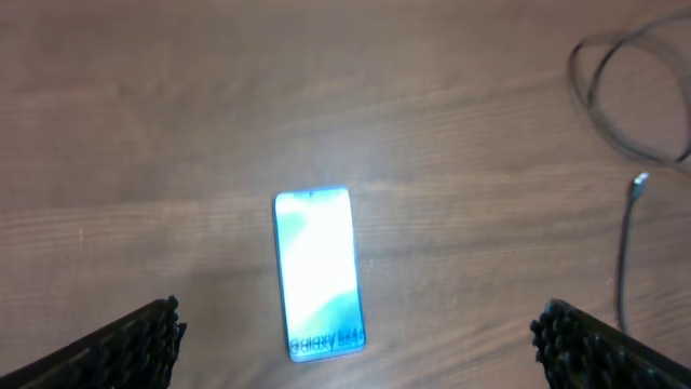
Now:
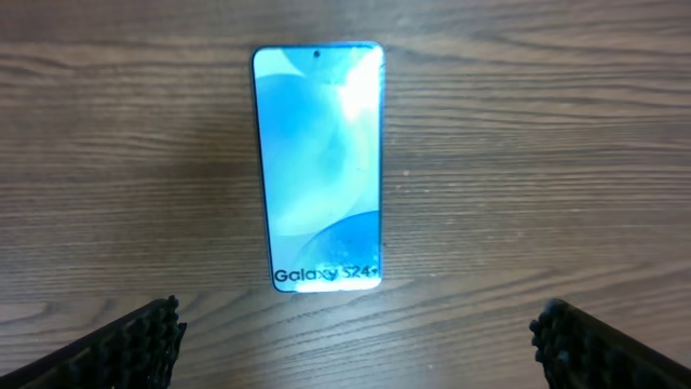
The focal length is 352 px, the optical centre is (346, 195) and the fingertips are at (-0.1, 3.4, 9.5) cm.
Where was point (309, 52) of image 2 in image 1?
[306, 193]
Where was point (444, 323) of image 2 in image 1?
[419, 379]
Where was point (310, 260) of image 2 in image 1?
[314, 331]
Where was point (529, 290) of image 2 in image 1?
[475, 341]
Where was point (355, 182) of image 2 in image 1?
[341, 271]
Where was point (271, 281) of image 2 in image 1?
[286, 352]
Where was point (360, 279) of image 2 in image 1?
[351, 340]
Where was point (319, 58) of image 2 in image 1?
[312, 197]
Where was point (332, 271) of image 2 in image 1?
[331, 336]
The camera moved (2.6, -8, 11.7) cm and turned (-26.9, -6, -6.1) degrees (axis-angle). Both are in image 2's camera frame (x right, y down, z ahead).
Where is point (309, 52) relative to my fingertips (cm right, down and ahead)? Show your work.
Same point in image 1: (306, 193)
Lens distortion: small
Corrected for the turn = (306, 193) rotated by (26.9, 6, 6.1) degrees = (351, 12)
Shift in x = 351 − 309 = 42 px
Pixels from centre = 351 − 346 = 5 px
Depth = (focal length × move right − pixels from centre × move ahead) ÷ shift = (352 × 2.6 − 5 × 11.7) ÷ 42 = (915.2 − 58.5) ÷ 42 = 856.7 ÷ 42 = 20.4 cm
Right of the camera = (x − centre x) × depth ÷ focal length = (309 − 346) × 20.4 ÷ 352 = -2.1 cm
Down from the camera = (y − centre y) × depth ÷ focal length = (52 − 195) × 20.4 ÷ 352 = -8.3 cm
From the fingertips = (right, down, depth) − fingertips = (-2.1, -8.3, 20.4) − (-0.1, 3.4, 9.5) = (-2.0, -11.7, 10.9) cm
Between the fingers? no
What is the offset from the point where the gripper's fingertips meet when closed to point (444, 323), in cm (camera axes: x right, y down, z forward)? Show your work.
Same point in image 1: (419, 379)
Lens distortion: small
Corrected for the turn = (419, 379) rotated by (26.9, 6, 6.1) degrees = (438, 209)
Shift in y = 209 − 323 = -114 px
Pixels from centre = 209 − 195 = 14 px
Depth = (focal length × move down − pixels from centre × move ahead) ÷ shift = (352 × (-8) − 14 × 11.7) ÷ (-114) = (-2816 − 163.8) ÷ (-114) = -2979.8 ÷ (-114) = 26.1 cm
Right of the camera = (x − centre x) × depth ÷ focal length = (444 − 346) × 26.1 ÷ 352 = 7.3 cm
Down from the camera = (y − centre y) × depth ÷ focal length = (323 − 195) × 26.1 ÷ 352 = 9.5 cm
From the fingertips = (right, down, depth) − fingertips = (7.3, 9.5, 26.1) − (-0.1, 3.4, 9.5) = (7.4, 6.1, 16.6) cm
Between the fingers? no
